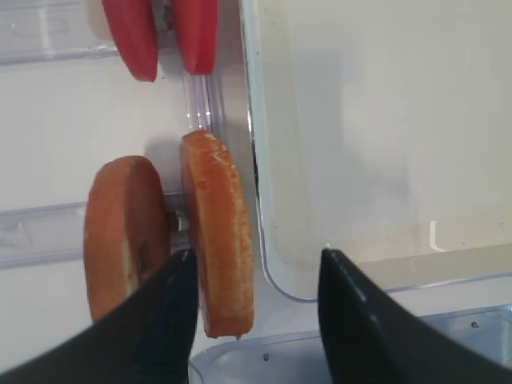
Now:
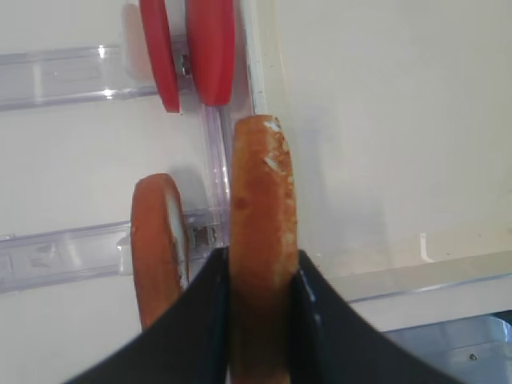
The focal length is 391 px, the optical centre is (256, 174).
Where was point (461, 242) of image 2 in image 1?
[477, 230]
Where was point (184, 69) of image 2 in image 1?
[166, 23]
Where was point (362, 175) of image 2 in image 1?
[371, 154]
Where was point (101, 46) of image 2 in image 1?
out of view
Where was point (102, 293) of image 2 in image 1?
[76, 276]
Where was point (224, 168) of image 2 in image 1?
hidden
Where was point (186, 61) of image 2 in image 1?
[169, 13]
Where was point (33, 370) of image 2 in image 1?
[6, 352]
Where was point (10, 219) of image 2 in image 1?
out of view
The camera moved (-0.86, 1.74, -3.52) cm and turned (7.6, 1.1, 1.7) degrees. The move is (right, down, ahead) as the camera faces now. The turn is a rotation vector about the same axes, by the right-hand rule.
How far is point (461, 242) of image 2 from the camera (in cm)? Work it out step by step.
Same point in image 1: (477, 230)
Lens distortion: small
Without the rotation = (477, 230) rotated by (-7.6, -1.1, -1.7) degrees = (475, 277)
Parallax in y = 277 - 242 = 35 px
Pixels from centre = 277 - 174 = 103 px
Depth = (focal length · move down - pixels from centre · move ahead) / parallax = (391 · 1.74 - 103 · (-3.52)) / 35 = (680.34 - (-362.56)) / 35 = 1042.9 / 35 = 29.8 cm
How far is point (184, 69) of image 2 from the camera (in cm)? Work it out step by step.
Same point in image 1: (166, 23)
Lens distortion: small
Without the rotation = (166, 23) rotated by (-7.6, -1.1, -1.7) degrees = (158, 82)
Parallax in x = 158 - 184 = -26 px
Pixels from centre = 158 - 256 = -98 px
Depth = (focal length · move right - pixels from centre · move ahead) / parallax = (391 · (-0.86) - (-98) · (-3.52)) / (-26) = (-336.26 - 344.96) / (-26) = -681.22 / (-26) = 26.2 cm
